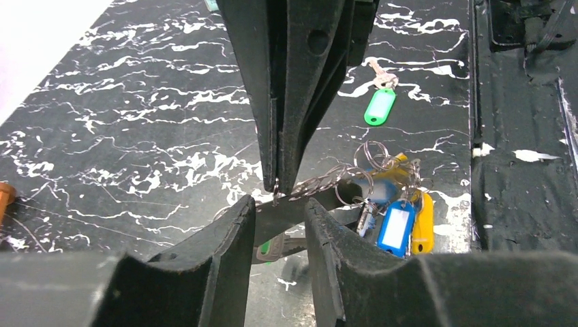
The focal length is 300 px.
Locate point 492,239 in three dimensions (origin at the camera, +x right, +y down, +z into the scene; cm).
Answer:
(15.7, 5.5, 21.9)

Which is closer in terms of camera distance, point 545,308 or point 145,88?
point 545,308

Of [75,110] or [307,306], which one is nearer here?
[307,306]

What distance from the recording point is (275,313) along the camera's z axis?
0.230m

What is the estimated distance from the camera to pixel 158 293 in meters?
0.043

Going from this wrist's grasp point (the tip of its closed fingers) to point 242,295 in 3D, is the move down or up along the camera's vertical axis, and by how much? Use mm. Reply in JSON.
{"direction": "down", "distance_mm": 28}

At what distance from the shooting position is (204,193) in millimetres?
309

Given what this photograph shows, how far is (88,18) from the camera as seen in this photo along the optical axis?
2.062 feet

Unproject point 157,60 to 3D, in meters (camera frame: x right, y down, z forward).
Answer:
(-0.206, -0.173, 0.477)

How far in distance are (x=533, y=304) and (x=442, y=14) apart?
419mm

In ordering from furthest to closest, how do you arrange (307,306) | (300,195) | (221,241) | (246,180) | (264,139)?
(246,180) → (307,306) → (300,195) → (264,139) → (221,241)

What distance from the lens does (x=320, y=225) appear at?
0.332 ft

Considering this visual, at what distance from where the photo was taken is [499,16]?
32.6 centimetres

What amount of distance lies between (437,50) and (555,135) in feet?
0.471

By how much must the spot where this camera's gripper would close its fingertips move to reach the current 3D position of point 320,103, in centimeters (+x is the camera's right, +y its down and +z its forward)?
(2.2, -5.2, 1.2)

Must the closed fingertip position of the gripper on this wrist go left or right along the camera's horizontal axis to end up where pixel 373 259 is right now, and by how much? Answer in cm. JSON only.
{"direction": "right", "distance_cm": 2.4}

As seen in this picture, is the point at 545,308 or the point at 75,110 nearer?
the point at 545,308

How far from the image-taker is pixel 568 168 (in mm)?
230

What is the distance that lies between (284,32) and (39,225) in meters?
0.396

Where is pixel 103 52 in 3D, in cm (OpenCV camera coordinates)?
(-33.7, -21.2, 54.4)

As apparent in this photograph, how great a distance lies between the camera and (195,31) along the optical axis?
0.491 m

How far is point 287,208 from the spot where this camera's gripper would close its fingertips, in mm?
17

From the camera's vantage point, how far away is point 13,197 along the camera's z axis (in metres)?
0.380

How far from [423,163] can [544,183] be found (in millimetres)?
89

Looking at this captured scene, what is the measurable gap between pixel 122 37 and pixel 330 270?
0.641 meters

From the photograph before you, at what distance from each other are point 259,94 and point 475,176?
8.52 inches

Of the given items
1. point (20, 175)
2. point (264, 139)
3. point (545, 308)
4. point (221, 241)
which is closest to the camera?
point (545, 308)
